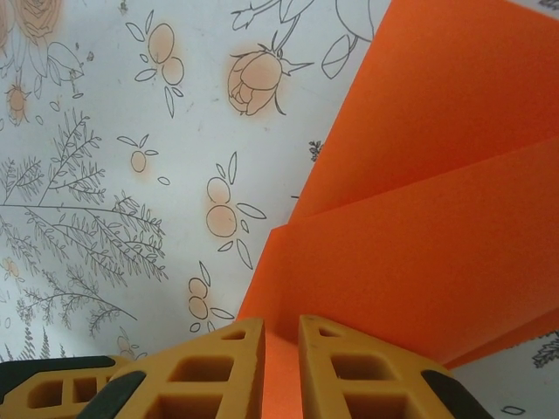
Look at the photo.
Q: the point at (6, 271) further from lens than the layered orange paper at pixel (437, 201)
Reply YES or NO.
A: YES
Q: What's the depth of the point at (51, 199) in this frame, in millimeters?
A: 167 millimeters
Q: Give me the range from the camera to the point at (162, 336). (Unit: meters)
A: 0.141 meters
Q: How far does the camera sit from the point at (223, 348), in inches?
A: 2.9 inches
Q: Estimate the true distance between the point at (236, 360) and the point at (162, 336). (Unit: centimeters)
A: 8.5 centimeters
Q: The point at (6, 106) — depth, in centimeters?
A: 17.2 centimeters
